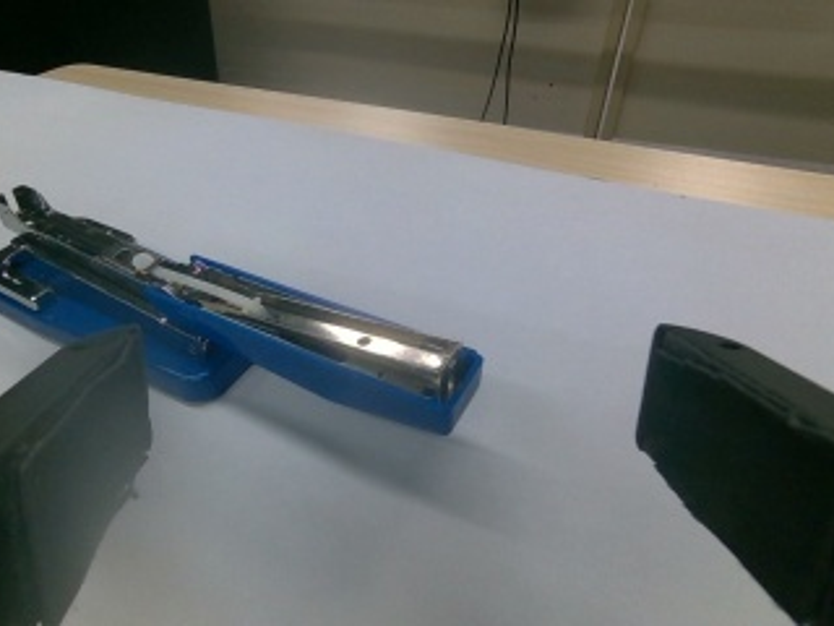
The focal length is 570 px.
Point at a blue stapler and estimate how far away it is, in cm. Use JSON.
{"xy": [74, 280], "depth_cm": 22.0}
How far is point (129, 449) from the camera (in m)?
0.086
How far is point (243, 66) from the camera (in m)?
1.588
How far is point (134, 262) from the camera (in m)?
0.206
